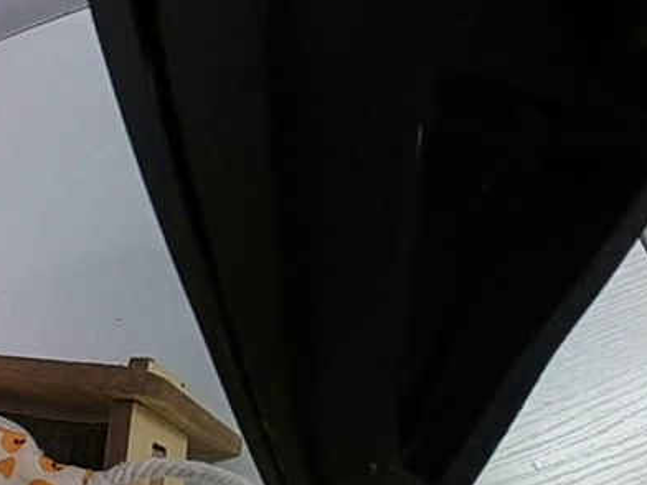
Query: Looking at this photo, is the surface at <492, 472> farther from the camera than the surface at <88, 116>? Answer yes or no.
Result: no
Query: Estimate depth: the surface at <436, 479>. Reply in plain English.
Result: Roughly 64 mm.
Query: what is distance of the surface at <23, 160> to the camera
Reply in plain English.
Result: Around 407 mm.
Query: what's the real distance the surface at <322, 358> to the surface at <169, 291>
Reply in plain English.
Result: Roughly 295 mm.
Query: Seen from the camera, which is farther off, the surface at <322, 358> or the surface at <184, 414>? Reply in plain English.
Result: the surface at <184, 414>
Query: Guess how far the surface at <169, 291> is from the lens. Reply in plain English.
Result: About 325 mm.
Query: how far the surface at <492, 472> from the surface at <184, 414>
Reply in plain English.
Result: approx 147 mm
